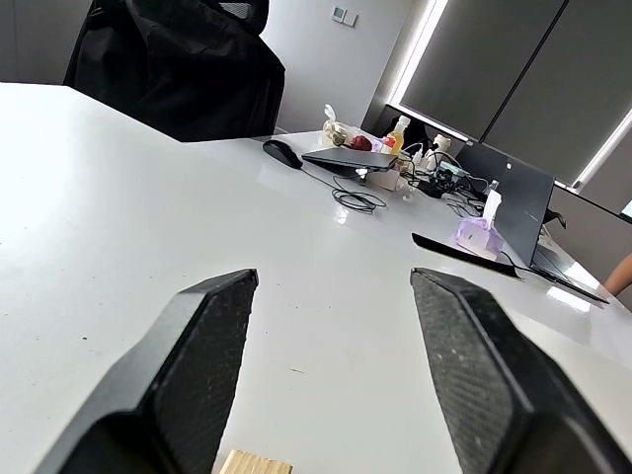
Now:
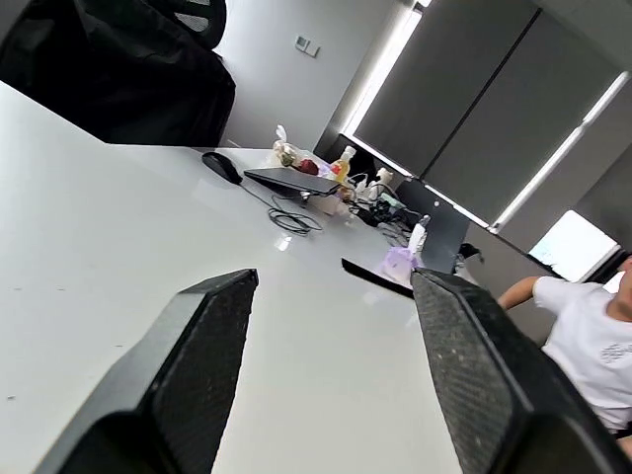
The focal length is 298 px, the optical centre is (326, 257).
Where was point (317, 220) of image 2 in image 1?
[379, 197]
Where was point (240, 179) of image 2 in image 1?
[300, 163]
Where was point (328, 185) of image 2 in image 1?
[384, 159]
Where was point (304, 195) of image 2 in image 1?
[361, 172]
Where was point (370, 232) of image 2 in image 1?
[435, 204]
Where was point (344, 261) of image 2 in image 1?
[415, 235]
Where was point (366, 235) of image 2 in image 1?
[431, 207]
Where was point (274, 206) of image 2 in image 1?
[336, 187]
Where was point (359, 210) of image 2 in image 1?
[420, 183]
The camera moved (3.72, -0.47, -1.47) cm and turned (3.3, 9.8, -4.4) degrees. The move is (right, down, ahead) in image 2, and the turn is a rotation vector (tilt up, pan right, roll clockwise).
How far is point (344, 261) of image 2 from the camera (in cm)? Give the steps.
Same point in image 1: (415, 235)
Lens distortion: small
With the camera's turn undone = (415, 235) rotated by (-3.3, -9.8, 4.4) degrees = (362, 257)
Disparity in x = 362 - 344 = 18 px
Pixels from centre = 362 - 326 = 36 px
Depth = (focal length * move right - pixels from centre * move ahead) / disparity = (298 * 3.72 - 36 * (-1.47)) / 18 = (1108.56 - (-52.92)) / 18 = 1161.48 / 18 = 64.5 cm
